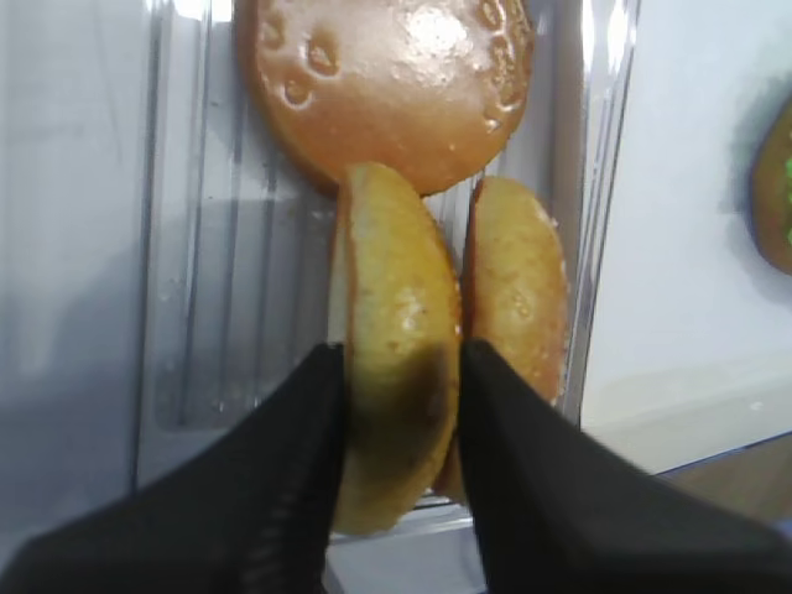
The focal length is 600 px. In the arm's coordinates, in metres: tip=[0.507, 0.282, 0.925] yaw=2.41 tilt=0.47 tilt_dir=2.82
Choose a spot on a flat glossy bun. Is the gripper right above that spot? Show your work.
Flat glossy bun: pixel (384, 88)
Going straight down, the gripper lands at: (403, 408)
Gap right in the image ≈ 0.025 m, ignoring height (the point only appears left of the landing spot because of the viewpoint)
Gap up in the image ≈ 0.068 m
Image right, in the arm's axes = (cos(yaw), sin(yaw)) = (cos(2.41), sin(2.41)) = (-0.744, 0.668)
Image up, in the arm's axes = (-sin(yaw), cos(yaw)) = (-0.668, -0.744)
Move = gap right × image right + gap up × image up = 0.025 × (-0.744, 0.668) + 0.068 × (-0.668, -0.744) = (-0.064, -0.034) m
New position = tip + move = (0.507, 0.282) + (-0.064, -0.034) = (0.443, 0.248) m
Distance to move = √((-0.064)² + (-0.034)²) = 0.072 m
Lined up (within 0.02 m)? 0.072 ≥ 0.02, so no
